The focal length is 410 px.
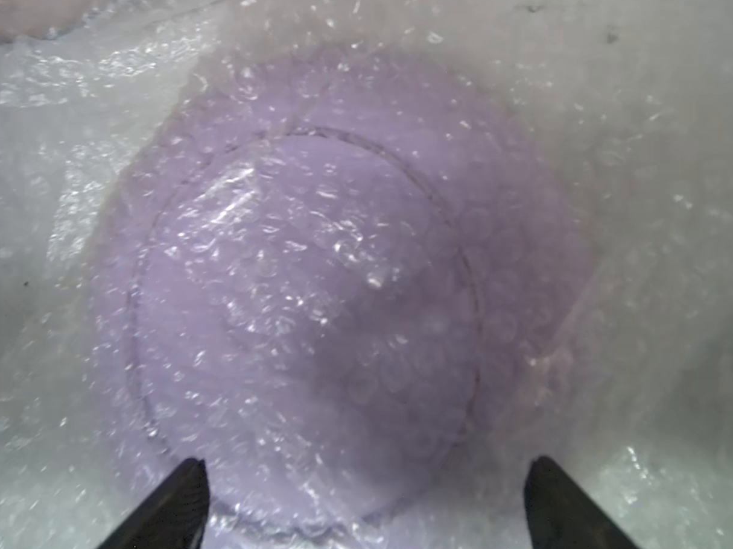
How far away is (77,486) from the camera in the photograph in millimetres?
187

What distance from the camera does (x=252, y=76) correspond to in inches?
6.52

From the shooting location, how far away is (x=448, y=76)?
0.150m

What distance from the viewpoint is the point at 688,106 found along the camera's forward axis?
5.30 inches

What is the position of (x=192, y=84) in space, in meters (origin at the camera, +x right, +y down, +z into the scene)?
(-0.076, -0.078, 0.173)

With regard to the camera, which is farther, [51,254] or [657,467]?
[51,254]

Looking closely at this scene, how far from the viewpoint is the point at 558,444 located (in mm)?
145

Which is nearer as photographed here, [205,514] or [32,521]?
[205,514]

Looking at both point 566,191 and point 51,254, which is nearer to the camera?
point 566,191

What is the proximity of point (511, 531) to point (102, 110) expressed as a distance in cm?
23.7

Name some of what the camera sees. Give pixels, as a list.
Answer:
- lilac plate (305, 292)

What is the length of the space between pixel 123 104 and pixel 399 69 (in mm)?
128

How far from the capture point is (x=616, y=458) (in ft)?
0.462

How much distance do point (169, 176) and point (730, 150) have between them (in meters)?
0.211

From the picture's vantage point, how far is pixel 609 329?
0.461ft

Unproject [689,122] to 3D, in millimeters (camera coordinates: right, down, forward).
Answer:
(109, -48, 135)

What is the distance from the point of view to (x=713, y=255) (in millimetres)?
134

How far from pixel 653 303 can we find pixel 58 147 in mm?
259
